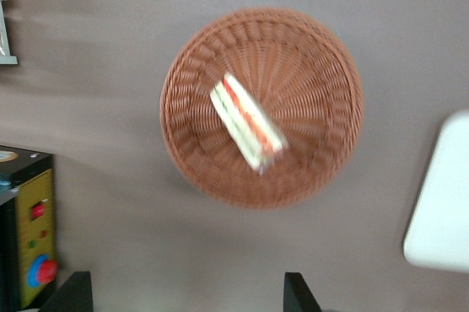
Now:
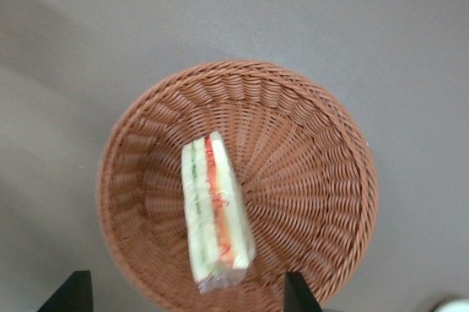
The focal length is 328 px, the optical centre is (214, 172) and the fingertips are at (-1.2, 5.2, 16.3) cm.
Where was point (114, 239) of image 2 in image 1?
[191, 176]
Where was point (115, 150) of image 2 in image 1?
[168, 115]
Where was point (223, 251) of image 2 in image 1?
[263, 144]
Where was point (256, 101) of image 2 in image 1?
[245, 41]
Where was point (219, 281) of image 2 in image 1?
[268, 162]
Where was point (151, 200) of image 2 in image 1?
[204, 141]
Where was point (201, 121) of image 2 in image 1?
[214, 71]
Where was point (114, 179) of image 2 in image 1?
[174, 135]
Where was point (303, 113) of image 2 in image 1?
[281, 33]
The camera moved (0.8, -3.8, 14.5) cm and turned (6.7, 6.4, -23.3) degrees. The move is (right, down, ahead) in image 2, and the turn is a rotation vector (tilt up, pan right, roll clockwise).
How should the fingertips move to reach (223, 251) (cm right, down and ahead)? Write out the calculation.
In image 1: (263, 144)
Lens distortion: small
Corrected for the turn = (263, 144) rotated by (-6.7, -6.4, 23.3) degrees = (226, 196)
Shift in y = 196 − 251 = -55 px
Pixels from centre = 196 − 172 = 24 px
Depth = (focal length × move down − pixels from centre × move ahead) ÷ shift = (328 × (-3.8) − 24 × 14.5) ÷ (-55) = (-1246.4 − 348) ÷ (-55) = -1594.4 ÷ (-55) = 29.0 cm
Right of the camera = (x − centre x) × depth ÷ focal length = (223 − 214) × 29.0 ÷ 328 = 0.8 cm
Down from the camera = (y − centre y) × depth ÷ focal length = (251 − 172) × 29.0 ÷ 328 = 7.0 cm
Offset = (right, down, depth) − fingertips = (0.8, 7.0, 29.0) − (-1.2, 5.2, 16.3) = (2.0, 1.8, 12.7) cm
Between the fingers? no
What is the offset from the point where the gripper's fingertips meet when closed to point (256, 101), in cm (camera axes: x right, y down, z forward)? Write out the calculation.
In image 1: (245, 41)
Lens distortion: small
Corrected for the turn = (245, 41) rotated by (-6.7, -6.4, 23.3) degrees = (248, 98)
Shift in x = 248 − 256 = -8 px, too small to triangulate
Depth by eye ≈ 36.2 cm
Right of the camera = (x − centre x) × depth ÷ focal length = (256 − 214) × 36.2 ÷ 328 = 4.6 cm
Down from the camera = (y − centre y) × depth ÷ focal length = (101 − 172) × 36.2 ÷ 328 = -7.8 cm
Offset = (right, down, depth) − fingertips = (4.6, -7.8, 36.2) − (-1.2, 5.2, 16.3) = (5.8, -13.0, 19.9) cm
Between the fingers? no
